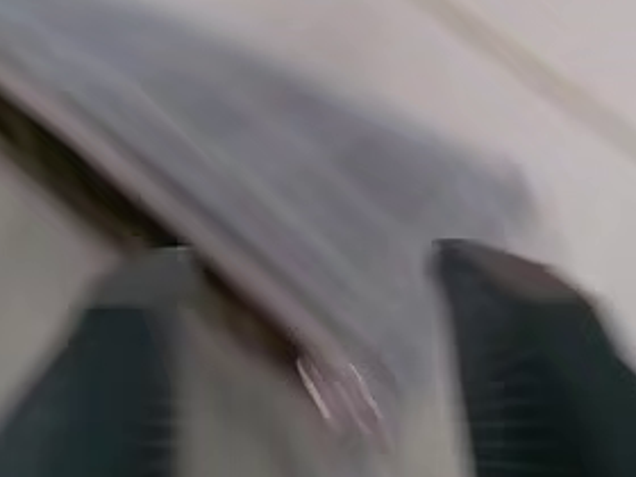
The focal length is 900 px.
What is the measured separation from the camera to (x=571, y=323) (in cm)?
7.8

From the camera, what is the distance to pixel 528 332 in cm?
7.7

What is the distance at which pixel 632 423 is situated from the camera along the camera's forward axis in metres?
0.069

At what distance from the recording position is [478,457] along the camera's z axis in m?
0.087
